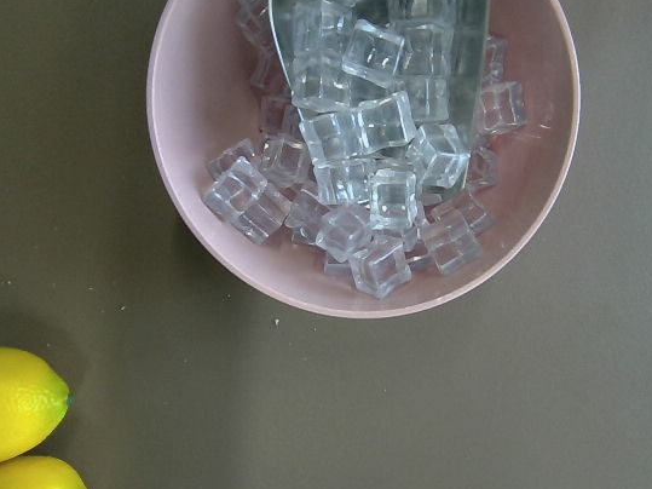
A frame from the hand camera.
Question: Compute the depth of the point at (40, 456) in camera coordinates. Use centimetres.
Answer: The camera is 35.2 cm from the point at (40, 456).

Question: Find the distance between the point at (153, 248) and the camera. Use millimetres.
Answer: The depth is 363 mm.

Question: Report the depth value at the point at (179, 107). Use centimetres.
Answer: The depth is 28.2 cm.

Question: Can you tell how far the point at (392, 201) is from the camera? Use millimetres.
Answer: Depth: 272 mm.

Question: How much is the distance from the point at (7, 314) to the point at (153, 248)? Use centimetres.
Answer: It's about 10.3 cm.

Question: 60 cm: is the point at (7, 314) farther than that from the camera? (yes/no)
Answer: No.

